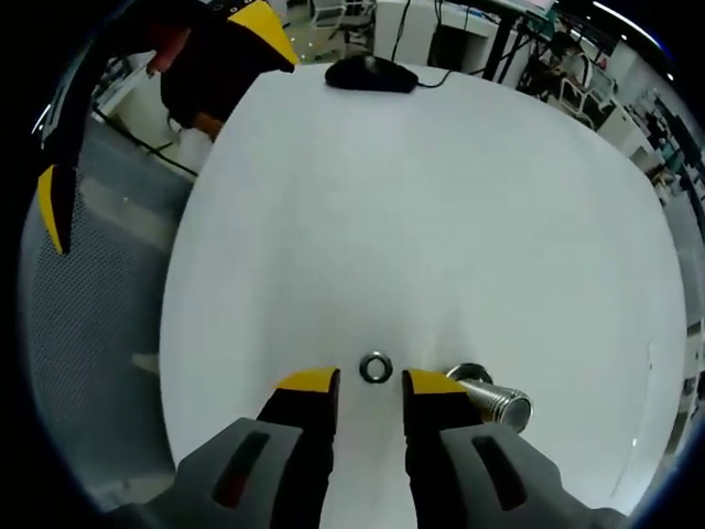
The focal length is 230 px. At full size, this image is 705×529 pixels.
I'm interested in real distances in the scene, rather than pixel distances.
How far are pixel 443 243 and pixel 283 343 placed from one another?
0.124 m

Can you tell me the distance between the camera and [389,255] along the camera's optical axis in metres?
0.151

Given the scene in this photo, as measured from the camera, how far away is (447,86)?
22.8cm

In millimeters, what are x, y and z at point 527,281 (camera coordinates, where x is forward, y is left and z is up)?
(144, -126, -9)

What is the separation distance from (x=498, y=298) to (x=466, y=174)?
4.19 inches

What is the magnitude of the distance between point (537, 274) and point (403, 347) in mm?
121

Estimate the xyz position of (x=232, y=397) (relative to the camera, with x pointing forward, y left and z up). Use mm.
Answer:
(121, 84, -84)

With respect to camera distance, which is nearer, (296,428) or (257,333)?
(296,428)

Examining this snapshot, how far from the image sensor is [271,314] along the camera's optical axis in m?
0.139

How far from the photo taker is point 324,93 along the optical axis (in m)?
0.217

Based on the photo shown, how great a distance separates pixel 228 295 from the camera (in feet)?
0.470

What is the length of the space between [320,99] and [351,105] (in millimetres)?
41

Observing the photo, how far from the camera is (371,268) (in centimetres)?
14.9

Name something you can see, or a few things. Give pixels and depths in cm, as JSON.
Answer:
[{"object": "counter", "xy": [441, 200], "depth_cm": 16.5}, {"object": "bolt", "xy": [494, 402], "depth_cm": 6.8}]

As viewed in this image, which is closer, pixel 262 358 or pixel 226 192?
pixel 262 358

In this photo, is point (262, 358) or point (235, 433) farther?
point (262, 358)

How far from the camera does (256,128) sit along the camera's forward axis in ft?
0.653

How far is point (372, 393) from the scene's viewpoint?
12.4 centimetres
